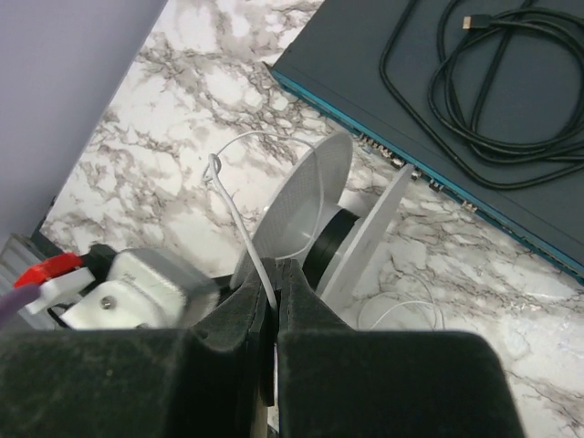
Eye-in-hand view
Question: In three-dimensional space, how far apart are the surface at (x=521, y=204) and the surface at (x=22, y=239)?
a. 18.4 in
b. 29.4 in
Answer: b

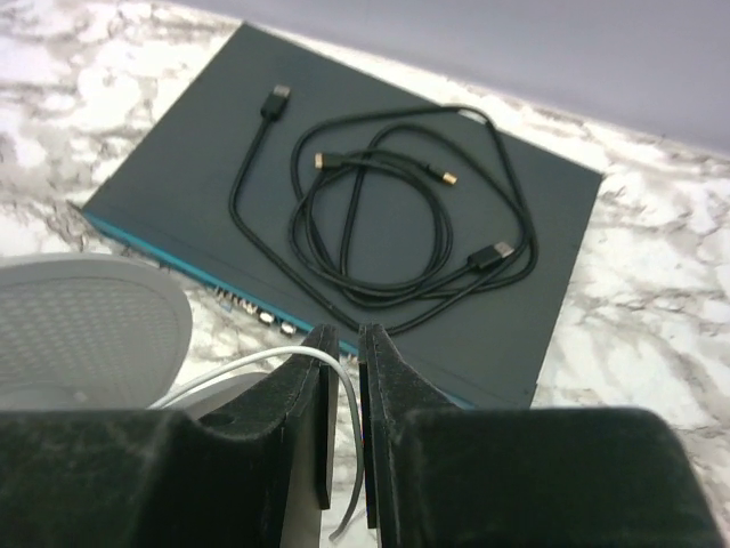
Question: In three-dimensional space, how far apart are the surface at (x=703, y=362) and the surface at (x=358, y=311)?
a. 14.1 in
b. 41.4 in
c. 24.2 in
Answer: a

